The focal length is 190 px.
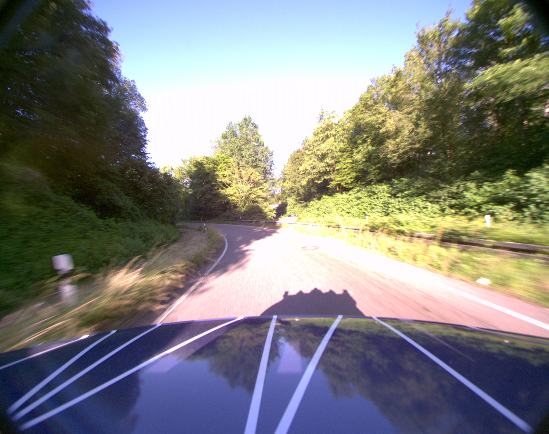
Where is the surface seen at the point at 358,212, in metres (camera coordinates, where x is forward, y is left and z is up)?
(27.93, -11.95, 0.93)

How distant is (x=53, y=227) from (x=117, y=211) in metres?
7.10

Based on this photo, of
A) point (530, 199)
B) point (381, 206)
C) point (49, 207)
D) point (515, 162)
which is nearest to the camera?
point (49, 207)

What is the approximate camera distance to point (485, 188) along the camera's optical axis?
1584cm

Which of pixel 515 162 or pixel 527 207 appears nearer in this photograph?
pixel 527 207

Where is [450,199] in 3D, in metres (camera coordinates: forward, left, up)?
(17.73, -16.07, 1.76)

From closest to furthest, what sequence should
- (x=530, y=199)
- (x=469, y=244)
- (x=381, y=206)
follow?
1. (x=469, y=244)
2. (x=530, y=199)
3. (x=381, y=206)

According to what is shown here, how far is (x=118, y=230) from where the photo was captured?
8.30 metres

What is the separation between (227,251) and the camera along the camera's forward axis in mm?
9981

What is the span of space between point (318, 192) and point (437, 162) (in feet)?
104

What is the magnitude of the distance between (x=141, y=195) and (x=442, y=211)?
28142 millimetres

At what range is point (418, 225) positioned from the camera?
21.3 ft

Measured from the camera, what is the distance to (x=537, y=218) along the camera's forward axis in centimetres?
1139

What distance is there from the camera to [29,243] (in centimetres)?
598

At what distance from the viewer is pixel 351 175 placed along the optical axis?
116ft

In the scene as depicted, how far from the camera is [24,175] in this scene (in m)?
6.55

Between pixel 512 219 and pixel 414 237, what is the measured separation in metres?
12.1

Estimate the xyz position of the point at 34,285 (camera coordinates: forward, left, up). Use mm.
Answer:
(4639, 5809, -1586)

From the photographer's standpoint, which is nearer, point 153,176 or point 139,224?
point 139,224

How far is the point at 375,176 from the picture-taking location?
35.1 metres

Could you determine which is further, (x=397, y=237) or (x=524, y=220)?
(x=524, y=220)

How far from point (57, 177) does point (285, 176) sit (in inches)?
2661

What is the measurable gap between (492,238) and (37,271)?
10781mm
